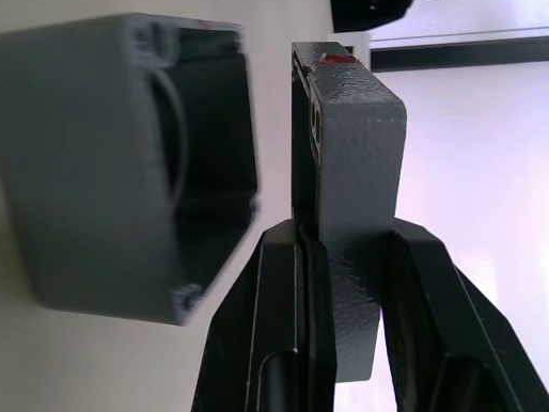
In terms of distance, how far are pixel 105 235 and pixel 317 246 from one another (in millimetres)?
53

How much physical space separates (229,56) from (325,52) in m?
0.031

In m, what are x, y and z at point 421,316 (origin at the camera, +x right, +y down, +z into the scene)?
(0.023, 0.017, 0.065)

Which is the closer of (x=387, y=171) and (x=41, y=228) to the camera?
(x=387, y=171)

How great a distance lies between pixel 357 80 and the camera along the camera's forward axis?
0.086 metres

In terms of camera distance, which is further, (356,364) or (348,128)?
(356,364)

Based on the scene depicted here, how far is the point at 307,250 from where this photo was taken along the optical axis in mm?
78

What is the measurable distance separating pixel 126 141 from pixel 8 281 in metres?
0.049

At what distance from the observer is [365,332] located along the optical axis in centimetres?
9.2

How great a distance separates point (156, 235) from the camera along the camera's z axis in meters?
0.097

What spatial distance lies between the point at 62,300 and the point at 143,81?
63 millimetres

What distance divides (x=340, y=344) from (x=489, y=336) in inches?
1.46

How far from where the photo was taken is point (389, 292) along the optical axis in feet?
0.269

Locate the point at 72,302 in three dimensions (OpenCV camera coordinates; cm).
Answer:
(-5.4, 2.6, 11.0)

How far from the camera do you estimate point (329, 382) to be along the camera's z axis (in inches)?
2.41

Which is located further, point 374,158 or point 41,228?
point 41,228

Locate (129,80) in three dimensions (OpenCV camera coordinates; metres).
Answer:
(-0.030, -0.026, 0.086)

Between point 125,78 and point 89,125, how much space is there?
1.4 cm

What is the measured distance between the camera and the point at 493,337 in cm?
6.1

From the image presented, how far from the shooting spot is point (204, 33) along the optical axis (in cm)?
11.5

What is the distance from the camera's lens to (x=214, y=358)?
0.060 metres
